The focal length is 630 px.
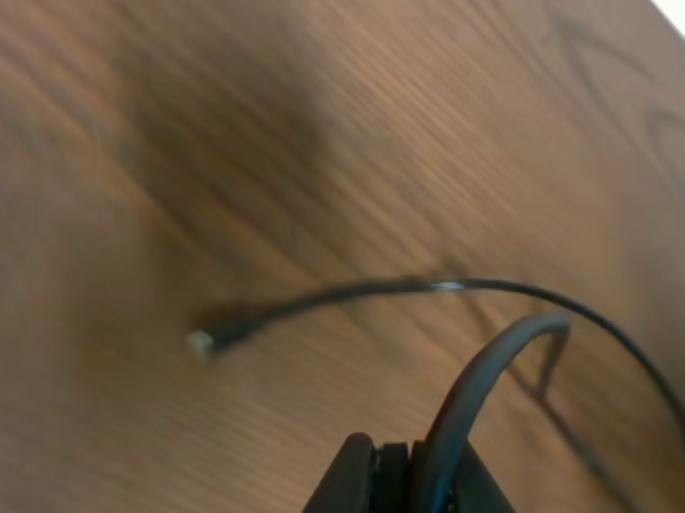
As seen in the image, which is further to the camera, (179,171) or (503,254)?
(503,254)

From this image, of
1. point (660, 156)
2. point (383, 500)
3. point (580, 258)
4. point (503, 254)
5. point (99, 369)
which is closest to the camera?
point (383, 500)

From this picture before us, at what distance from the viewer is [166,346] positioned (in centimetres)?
22.8

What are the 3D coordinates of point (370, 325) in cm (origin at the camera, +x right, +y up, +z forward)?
(1.3, -3.0, 27.0)

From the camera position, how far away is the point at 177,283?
234 millimetres

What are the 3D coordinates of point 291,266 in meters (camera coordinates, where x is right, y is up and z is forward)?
(-0.020, -0.004, 0.257)

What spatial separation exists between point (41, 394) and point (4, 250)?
0.05 meters

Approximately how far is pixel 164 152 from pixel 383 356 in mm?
121

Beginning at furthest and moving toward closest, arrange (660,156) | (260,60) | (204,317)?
(660,156), (260,60), (204,317)

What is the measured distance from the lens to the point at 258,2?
0.27 meters

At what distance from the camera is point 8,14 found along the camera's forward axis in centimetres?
22.5

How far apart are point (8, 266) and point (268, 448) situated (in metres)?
0.11

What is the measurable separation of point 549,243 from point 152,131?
21.1cm

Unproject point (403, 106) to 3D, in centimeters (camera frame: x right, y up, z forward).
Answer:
(3.0, 7.3, 30.3)

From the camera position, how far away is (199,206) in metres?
0.24

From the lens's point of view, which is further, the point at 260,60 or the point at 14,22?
the point at 260,60

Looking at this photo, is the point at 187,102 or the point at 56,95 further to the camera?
the point at 187,102

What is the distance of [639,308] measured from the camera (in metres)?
0.36

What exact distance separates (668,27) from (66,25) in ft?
1.36

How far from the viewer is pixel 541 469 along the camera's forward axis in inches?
11.89

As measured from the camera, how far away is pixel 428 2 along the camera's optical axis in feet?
1.07

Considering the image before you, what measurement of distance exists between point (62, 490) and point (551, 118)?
0.993 feet

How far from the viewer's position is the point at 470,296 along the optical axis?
30.0 cm
